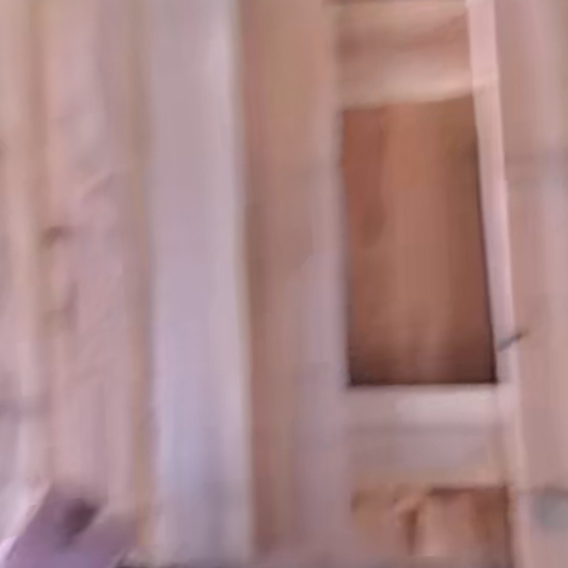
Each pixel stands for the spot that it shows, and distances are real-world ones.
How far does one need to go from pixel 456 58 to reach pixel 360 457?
36.3 centimetres

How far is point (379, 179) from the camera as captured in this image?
3.072 ft

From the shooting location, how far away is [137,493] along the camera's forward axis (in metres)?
0.827

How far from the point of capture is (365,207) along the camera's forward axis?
3.068 ft

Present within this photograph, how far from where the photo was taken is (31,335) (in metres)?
0.839

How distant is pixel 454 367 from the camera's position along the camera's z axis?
0.939 m

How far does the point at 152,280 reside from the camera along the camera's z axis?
0.848 metres

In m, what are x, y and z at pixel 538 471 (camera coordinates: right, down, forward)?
(0.212, 0.158, 0.887)

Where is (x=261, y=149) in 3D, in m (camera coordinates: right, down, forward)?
(-0.018, -0.109, 0.863)

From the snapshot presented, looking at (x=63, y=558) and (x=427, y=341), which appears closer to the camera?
(x=63, y=558)

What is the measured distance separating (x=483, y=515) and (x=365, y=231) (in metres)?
0.266

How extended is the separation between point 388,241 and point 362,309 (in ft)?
0.211

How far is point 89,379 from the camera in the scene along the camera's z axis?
84.0 cm

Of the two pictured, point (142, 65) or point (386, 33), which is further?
point (386, 33)

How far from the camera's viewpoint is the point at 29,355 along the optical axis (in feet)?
2.750

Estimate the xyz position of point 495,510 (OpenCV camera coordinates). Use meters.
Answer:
(0.179, 0.193, 0.896)

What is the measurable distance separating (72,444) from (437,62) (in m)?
0.462

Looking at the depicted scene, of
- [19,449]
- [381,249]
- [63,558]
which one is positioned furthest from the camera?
[381,249]

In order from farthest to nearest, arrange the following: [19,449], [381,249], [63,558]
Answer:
[381,249]
[19,449]
[63,558]

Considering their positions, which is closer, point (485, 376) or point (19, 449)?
point (19, 449)

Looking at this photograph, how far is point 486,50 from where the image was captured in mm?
897

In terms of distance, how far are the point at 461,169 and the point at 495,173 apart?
0.043m

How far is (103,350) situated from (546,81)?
16.86 inches
